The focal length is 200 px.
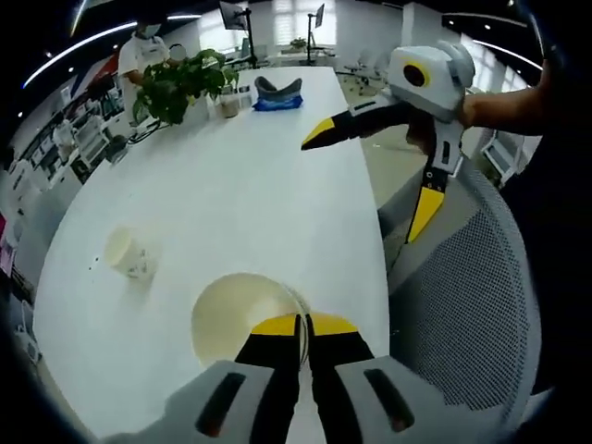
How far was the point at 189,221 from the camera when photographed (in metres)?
0.32

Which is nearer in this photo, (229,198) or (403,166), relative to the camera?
(229,198)

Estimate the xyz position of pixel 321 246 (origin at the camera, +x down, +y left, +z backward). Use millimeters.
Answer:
(38, -31, -290)

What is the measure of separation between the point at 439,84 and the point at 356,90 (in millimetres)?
4167

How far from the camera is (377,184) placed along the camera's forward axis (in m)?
1.60

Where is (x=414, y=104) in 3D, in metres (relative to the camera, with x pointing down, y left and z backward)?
(-0.123, -0.120, -0.152)

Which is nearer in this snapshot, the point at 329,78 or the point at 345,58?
the point at 329,78

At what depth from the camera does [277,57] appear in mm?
2486

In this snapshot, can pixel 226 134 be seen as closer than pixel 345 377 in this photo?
No

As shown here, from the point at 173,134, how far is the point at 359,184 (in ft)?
2.27

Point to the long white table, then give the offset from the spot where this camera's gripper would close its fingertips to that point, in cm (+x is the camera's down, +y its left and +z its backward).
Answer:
[231, 176], offset (-14.7, 14.5, -27.2)

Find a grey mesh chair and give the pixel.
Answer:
(462,314)

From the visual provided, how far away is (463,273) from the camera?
6.84 inches

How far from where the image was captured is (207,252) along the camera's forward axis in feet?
0.94

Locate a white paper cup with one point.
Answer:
(242, 314)

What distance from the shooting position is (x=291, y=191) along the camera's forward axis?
360 millimetres

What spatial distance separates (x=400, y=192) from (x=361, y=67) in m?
4.84

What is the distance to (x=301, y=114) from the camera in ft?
1.92

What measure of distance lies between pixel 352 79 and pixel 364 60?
63.2 cm

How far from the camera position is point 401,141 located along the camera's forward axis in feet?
6.77

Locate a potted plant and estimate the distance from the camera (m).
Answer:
(180, 83), 0.410 m
